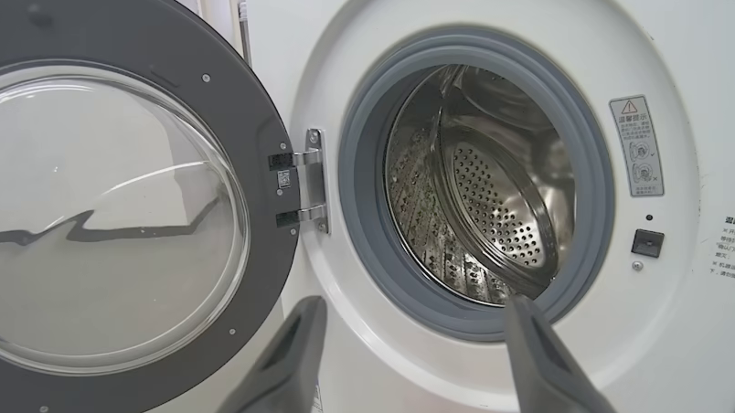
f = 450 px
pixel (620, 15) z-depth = 12.8 in
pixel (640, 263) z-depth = 14.3 in
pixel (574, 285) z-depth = 15.9 in
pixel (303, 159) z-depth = 22.4 in
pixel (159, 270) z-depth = 19.0 in
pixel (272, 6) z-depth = 21.7 in
